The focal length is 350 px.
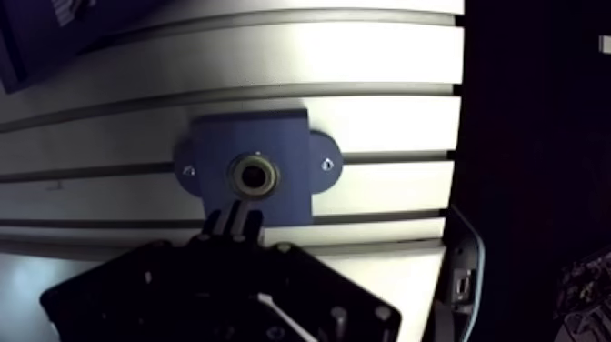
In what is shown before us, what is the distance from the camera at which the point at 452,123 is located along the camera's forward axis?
23.4 cm

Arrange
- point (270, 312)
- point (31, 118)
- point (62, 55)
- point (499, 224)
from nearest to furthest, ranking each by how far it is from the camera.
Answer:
point (270, 312), point (62, 55), point (31, 118), point (499, 224)

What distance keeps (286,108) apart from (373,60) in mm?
65

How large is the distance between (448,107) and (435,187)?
0.06 meters

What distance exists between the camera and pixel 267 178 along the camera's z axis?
0.730 ft

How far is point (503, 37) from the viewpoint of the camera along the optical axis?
1.02 m

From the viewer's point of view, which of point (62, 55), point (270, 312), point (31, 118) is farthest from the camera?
point (31, 118)

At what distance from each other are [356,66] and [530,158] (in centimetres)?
136.1

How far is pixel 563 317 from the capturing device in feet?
4.77

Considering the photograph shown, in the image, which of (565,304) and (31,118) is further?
(565,304)

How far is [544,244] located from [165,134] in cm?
180.3

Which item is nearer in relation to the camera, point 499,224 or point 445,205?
point 445,205

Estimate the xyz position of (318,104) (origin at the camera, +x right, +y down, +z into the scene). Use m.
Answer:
(0.011, -0.051, 0.228)

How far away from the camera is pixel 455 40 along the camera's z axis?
207 millimetres

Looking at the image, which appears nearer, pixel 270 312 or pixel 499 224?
pixel 270 312

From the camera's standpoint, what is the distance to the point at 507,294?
1.55 metres

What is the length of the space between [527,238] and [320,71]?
1629 mm

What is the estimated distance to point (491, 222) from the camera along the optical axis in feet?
4.41

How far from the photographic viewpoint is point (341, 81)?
0.22 metres

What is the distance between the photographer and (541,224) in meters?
1.37

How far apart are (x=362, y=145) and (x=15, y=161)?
30.5 centimetres

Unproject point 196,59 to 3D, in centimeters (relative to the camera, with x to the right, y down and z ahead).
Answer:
(-6.9, -8.0, 21.4)

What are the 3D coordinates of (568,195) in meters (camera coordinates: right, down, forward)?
(1.279, 0.070, 1.310)
